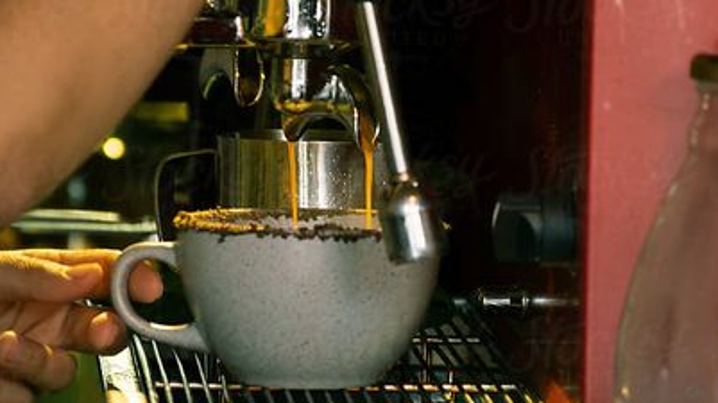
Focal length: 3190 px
How far is the speckled ceramic cup at pixel [287, 298] from where the picture was taken, in cm? Number only.
=> 122
The spot at pixel [652, 81] vs the spot at pixel [58, 301], which is nearer the lens?
=> spot at pixel [652, 81]
is the spot at pixel [90, 13] further away than 200 cm from cam
Answer yes or no.
=> no
Let me know the depth of the spot at pixel [566, 212]. Answer in cm. Number only.
=> 120
Please give distance of the speckled ceramic cup at pixel [287, 298] from the spot at pixel [58, 301]. Answer in cm. Number only.
=> 20
